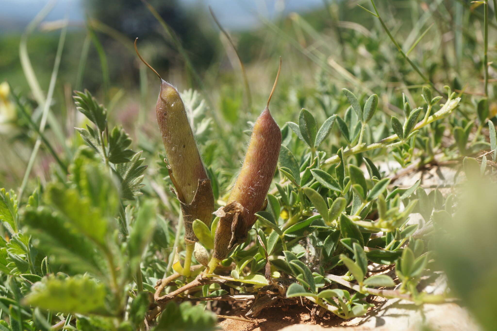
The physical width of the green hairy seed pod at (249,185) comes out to 6 millimeters.
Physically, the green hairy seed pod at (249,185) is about 37 millimeters in length.
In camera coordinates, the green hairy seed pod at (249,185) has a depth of 83 millimeters.
